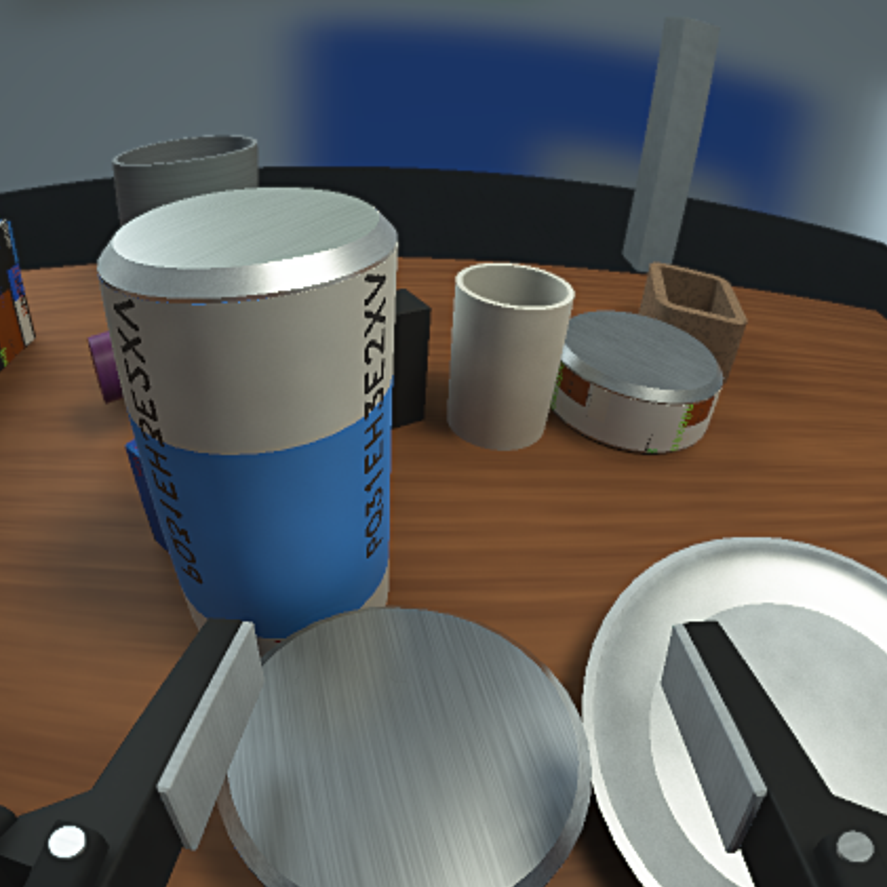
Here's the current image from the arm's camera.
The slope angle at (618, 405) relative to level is 89°.
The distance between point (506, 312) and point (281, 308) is 0.134 m.
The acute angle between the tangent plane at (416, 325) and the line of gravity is 0°.
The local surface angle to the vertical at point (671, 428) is 0°.
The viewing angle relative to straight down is 53°.
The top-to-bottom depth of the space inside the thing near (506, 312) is 0.063 m.
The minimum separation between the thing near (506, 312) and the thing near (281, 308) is 0.073 m.
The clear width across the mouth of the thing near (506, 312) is 0.043 m.
